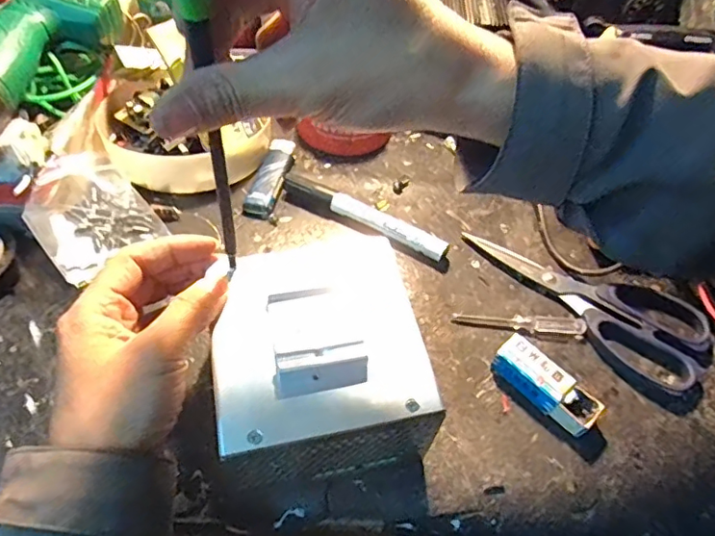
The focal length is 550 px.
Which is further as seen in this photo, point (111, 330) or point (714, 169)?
point (111, 330)

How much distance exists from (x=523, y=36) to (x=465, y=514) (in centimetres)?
25.3

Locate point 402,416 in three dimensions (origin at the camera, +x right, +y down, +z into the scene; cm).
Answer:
(2.1, 7.0, 26.4)

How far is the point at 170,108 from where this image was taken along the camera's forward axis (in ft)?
0.63

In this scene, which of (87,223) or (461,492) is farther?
(87,223)

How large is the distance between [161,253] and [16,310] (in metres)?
0.15

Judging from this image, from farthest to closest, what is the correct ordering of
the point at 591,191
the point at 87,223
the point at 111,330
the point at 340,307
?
1. the point at 87,223
2. the point at 340,307
3. the point at 111,330
4. the point at 591,191

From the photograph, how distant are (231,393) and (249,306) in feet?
0.16

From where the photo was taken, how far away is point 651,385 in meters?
0.36

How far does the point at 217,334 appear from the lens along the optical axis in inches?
11.10

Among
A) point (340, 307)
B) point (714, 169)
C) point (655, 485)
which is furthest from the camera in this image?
point (655, 485)

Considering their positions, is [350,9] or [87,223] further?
[87,223]

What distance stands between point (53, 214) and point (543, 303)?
0.35 m

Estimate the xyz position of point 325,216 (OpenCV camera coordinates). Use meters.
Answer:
(-0.025, -0.041, 0.431)

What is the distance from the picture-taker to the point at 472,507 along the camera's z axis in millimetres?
318

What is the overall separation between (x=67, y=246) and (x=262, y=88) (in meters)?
0.25

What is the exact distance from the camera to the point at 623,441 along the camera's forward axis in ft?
1.13

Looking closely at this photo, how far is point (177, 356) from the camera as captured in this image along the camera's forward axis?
0.25 m

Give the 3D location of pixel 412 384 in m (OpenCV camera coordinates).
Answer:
(0.027, 0.057, 0.271)

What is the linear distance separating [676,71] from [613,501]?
23.8 cm

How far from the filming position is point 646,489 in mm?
329

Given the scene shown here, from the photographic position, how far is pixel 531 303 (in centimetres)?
40.4

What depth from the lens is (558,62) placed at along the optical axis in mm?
203
